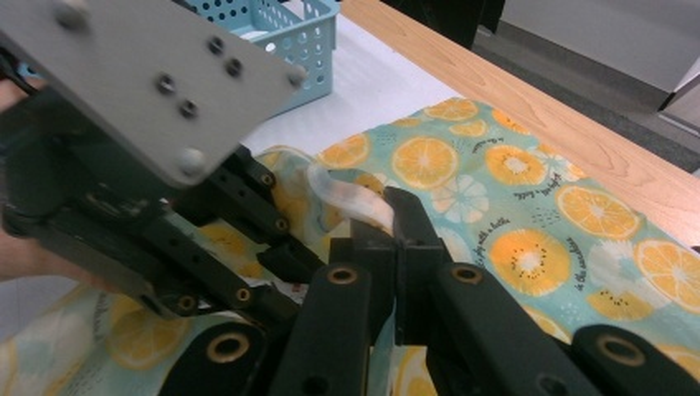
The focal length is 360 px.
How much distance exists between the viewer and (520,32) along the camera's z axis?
5.188ft

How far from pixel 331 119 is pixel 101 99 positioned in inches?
10.52

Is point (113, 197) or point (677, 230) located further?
point (677, 230)

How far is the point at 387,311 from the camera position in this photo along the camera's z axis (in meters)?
0.084

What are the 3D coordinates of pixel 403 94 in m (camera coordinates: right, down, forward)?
(0.055, -0.104, 0.364)

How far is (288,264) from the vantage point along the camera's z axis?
0.167 m

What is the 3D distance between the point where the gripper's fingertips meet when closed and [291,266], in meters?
0.070

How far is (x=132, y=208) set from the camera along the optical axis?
122 millimetres

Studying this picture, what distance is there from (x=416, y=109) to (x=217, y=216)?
0.233 meters

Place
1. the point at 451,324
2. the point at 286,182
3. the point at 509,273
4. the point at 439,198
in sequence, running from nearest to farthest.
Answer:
1. the point at 451,324
2. the point at 286,182
3. the point at 509,273
4. the point at 439,198

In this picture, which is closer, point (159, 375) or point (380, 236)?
point (380, 236)

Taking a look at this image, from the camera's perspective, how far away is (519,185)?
10.28 inches

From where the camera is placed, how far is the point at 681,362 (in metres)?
0.189

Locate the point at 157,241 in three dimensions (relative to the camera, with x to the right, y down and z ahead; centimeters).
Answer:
(-6.7, 1.6, 12.6)

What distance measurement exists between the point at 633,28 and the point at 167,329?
1657 mm

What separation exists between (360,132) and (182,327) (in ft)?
0.661

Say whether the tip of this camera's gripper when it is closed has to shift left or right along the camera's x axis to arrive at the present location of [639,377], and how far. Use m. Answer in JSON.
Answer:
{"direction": "right", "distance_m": 0.032}

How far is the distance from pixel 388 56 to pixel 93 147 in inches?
13.93

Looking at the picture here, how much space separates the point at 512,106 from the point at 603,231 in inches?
7.25

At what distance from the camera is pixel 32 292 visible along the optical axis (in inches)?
9.32

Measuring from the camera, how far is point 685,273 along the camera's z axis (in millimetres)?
215

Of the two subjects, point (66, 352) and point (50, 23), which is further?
point (66, 352)

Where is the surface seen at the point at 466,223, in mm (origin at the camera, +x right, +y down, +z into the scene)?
(84, 19, 256)

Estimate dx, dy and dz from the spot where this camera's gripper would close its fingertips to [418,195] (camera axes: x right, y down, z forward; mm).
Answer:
(44, -8, 162)

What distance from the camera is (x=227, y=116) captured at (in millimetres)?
102

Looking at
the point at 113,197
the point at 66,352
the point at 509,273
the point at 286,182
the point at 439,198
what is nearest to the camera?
the point at 113,197

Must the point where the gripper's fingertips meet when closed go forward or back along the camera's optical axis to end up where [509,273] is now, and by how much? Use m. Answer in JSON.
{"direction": "forward", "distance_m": 0.118}
